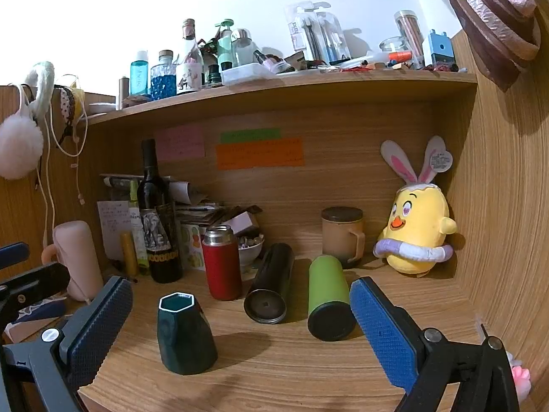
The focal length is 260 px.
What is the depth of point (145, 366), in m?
0.278
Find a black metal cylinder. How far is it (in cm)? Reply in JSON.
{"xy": [264, 304], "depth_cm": 36.9}
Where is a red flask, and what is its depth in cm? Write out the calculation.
Position in the image: (220, 243)
Opposite edges: (205, 264), (239, 260)
Size in pixels = √((239 − 205)² + (264 − 260)²) = 34 px
Actual size ≈ 5.8 cm
Distance = focal length × actual size / size in pixels = 260 × 5.8 / 34 = 44.4 cm
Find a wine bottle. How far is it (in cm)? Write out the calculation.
Position in the image: (157, 207)
Opposite edges: (140, 213), (174, 208)
Size in pixels = √((174 − 140)² + (213 − 208)²) = 34 px
Actual size ≈ 6.9 cm
Distance = focal length × actual size / size in pixels = 260 × 6.9 / 34 = 52.8 cm
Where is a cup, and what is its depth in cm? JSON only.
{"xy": [344, 238], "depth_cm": 48.4}
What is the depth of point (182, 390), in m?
0.241
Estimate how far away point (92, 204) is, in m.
0.546
